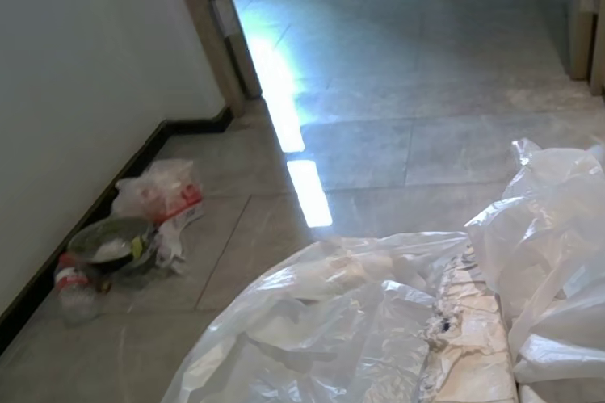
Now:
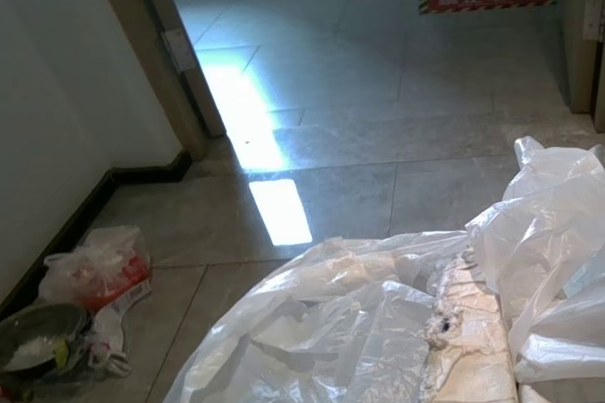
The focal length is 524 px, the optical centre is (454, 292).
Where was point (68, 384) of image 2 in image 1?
[139, 278]
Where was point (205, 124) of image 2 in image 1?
[245, 85]
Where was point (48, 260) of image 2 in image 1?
[119, 183]
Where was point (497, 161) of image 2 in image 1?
[501, 117]
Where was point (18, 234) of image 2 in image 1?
[93, 164]
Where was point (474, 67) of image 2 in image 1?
[485, 42]
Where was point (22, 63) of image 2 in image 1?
[99, 21]
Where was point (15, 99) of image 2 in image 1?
[94, 51]
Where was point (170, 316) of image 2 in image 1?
[219, 232]
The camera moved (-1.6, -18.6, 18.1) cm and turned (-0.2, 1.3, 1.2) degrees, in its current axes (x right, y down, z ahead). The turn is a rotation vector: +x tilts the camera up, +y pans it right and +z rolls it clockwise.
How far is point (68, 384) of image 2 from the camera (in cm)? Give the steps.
Same point in image 1: (139, 278)
Lens distortion: small
Corrected for the turn = (139, 278) rotated by (0.2, -1.3, -1.2) degrees = (122, 283)
Disparity in y = 283 − 384 = -101 px
Pixels from centre = 283 − 292 = -9 px
Depth = (focal length × move down − pixels from centre × move ahead) / disparity = (524 × (-18.6) − (-9) × 18.1) / (-101) = (-9746.4 − (-162.9)) / (-101) = -9583.5 / (-101) = 94.9 cm
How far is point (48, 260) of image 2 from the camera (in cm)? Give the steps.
Same point in image 1: (119, 183)
Lens distortion: small
Corrected for the turn = (119, 183) rotated by (0.2, -1.3, -1.2) degrees = (99, 187)
Disparity in y = 187 − 260 = -73 px
Pixels from centre = 187 − 292 = -105 px
Depth = (focal length × move down − pixels from centre × move ahead) / disparity = (524 × (-18.6) − (-105) × 18.1) / (-73) = (-9746.4 − (-1900.5)) / (-73) = -7845.9 / (-73) = 107.5 cm
